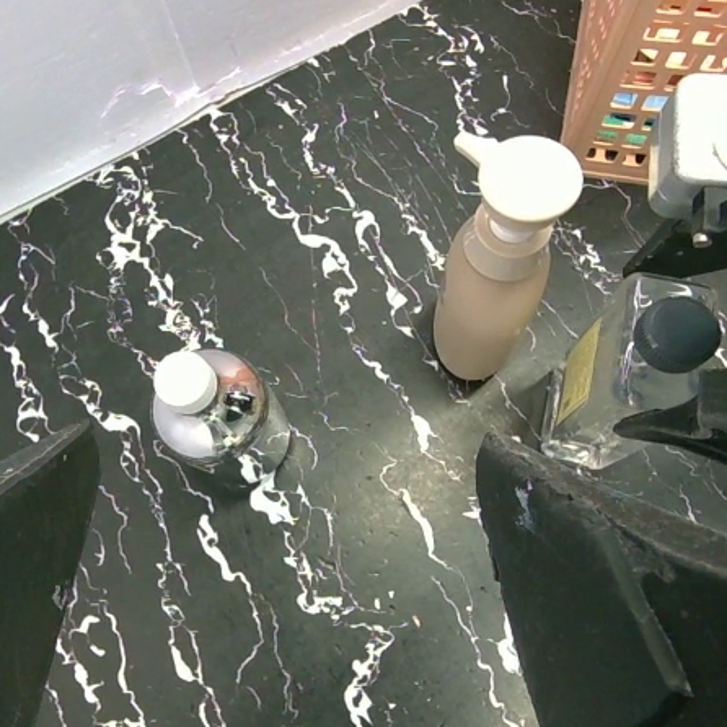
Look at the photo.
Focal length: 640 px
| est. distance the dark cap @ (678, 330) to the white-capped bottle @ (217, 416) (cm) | 23.8 |
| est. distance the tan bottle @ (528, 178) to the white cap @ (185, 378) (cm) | 19.8 |
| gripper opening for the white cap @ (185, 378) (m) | 0.035 |
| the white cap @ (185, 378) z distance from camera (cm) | 33.8 |
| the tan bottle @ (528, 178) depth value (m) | 0.304 |
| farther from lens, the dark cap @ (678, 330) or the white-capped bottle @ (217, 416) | white-capped bottle |
